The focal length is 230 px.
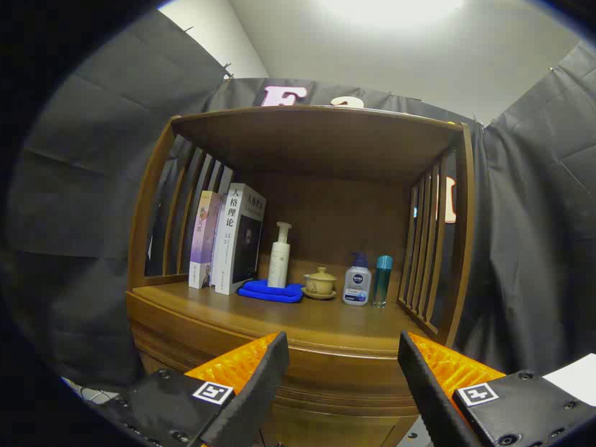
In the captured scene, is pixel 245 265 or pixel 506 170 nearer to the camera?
pixel 245 265

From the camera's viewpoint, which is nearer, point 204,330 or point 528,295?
point 204,330

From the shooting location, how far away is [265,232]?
26.94 inches

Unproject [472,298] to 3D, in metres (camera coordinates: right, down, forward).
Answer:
(0.799, 0.401, 0.822)

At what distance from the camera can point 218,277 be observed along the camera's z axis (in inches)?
18.93

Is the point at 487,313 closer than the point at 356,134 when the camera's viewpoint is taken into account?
No

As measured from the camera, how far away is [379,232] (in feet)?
2.026

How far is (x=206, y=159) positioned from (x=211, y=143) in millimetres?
89

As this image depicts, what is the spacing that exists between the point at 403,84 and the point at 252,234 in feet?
6.314

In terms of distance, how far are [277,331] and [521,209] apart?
1.146 meters

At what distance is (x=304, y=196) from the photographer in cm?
68.5

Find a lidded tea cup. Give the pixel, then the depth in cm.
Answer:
[320, 283], 53.5 cm

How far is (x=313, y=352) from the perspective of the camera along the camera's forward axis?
252 mm

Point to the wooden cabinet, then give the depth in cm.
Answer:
(330, 398), 23.8 cm

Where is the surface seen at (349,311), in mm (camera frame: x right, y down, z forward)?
(100, 207, 442)

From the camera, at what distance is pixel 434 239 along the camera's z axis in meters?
0.374

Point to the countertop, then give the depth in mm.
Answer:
(316, 319), 379 mm

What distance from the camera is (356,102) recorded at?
120.8 centimetres

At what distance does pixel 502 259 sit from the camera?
0.710 metres

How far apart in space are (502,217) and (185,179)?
1.262 m

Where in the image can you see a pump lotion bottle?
(357, 281)

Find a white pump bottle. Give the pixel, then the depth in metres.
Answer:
(279, 256), 0.558 metres

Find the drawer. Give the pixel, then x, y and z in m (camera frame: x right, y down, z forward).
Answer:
[345, 373], at (0.049, 0.220, 0.240)
